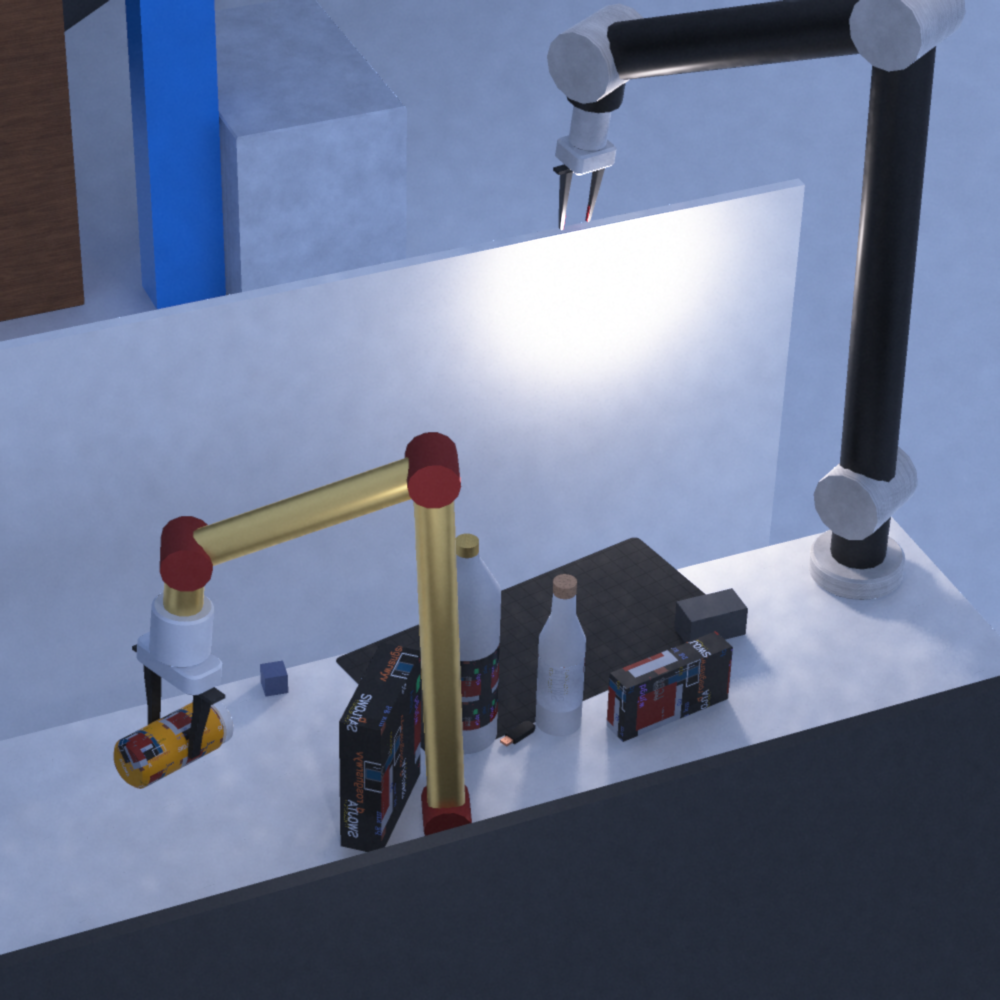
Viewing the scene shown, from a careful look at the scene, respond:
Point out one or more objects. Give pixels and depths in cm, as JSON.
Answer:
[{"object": "jar", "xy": [168, 745], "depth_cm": 323.4}]

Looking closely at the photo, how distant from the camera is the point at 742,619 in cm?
382.1

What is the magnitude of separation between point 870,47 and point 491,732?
0.99 meters

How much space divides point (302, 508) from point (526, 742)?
2.269ft

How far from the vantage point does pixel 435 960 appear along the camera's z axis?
10.322ft

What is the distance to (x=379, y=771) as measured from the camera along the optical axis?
3.39 m

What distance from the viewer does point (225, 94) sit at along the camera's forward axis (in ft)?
18.50

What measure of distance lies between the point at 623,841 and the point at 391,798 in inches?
16.13

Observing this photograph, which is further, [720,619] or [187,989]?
[720,619]

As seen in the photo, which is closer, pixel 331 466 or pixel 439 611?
pixel 439 611

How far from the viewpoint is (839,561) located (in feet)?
12.85

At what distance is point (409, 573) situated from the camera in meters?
4.23

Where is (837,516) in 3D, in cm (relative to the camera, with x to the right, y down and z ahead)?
(46.2, 2.3, 385.6)

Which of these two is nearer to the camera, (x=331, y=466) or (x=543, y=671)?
(x=543, y=671)

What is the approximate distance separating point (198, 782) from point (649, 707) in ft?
1.93

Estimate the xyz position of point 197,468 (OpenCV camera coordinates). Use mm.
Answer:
(-424, -44, 3954)

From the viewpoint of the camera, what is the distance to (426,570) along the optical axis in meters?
3.13

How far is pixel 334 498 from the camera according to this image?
121.09 inches
